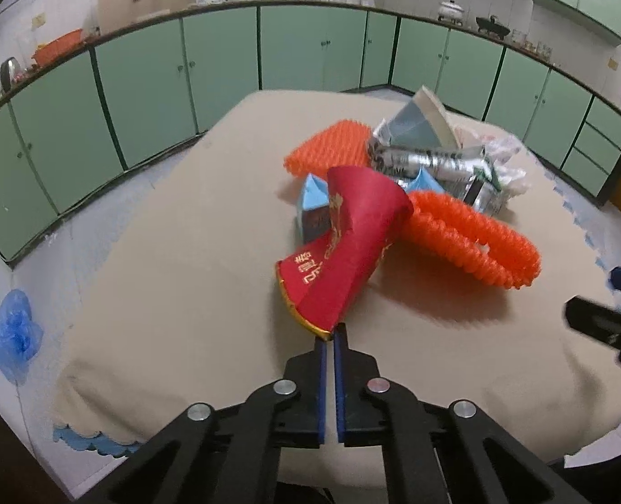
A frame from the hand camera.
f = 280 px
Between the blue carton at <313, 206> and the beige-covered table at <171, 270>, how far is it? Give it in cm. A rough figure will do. The beige-covered table at <171, 270> and the blue carton at <313, 206> are 13 cm apart.
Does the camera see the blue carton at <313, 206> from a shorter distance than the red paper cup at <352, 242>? No.
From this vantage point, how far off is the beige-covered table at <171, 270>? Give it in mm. In this image, the depth of the beige-covered table at <171, 270> is roughly 207 mm.
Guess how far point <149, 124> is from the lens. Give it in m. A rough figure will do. The camera sees point <149, 124> at a depth of 1.11 m.
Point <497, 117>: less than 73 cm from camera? No.
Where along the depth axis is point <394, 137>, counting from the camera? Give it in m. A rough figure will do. The camera is separated from point <394, 137> by 0.28 m.
